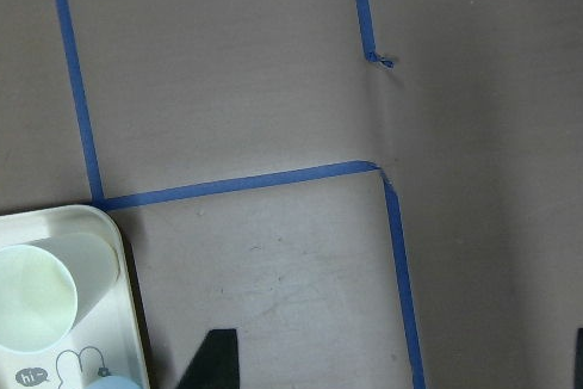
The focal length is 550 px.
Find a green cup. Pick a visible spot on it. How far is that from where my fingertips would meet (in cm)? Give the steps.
Where the fingertips would meet: pixel (411, 339), depth ≈ 16.0 cm
Green cup: pixel (28, 292), depth ≈ 44.5 cm
Forward = object depth - fingertip depth = 44.5 - 16.0 = 28.5 cm
Right of the fingertips ≈ -28.8 cm
Down from the fingertips ≈ 6.5 cm
Straight-line distance = √(forward² + right² + down²) = √(28.5² + (-28.8)² + 6.5²) = 41.0 cm
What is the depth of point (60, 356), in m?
0.470
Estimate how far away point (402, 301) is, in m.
0.459
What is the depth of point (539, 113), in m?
0.446
